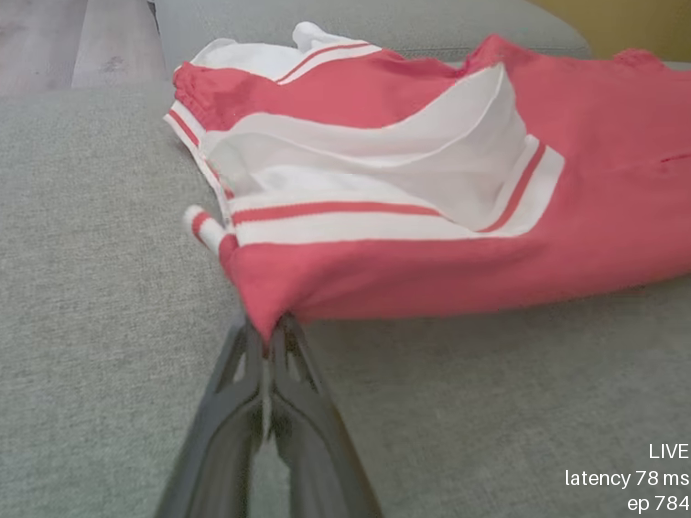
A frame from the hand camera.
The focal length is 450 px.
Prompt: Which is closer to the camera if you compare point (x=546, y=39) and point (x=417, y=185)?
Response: Closer: point (x=417, y=185)

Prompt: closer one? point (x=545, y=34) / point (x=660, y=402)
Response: Point (x=660, y=402), I think.

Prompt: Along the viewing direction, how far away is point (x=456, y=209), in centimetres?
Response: 16.3 centimeters from the camera.

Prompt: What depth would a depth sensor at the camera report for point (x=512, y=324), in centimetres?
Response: Point (x=512, y=324) sits about 16.8 centimeters away.

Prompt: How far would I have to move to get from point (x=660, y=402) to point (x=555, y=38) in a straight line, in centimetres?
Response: approx 62.3 centimeters

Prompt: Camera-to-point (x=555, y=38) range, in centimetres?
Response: The depth is 65.4 centimeters.

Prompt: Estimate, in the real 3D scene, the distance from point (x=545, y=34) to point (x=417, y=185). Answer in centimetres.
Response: I get 61.3 centimeters.

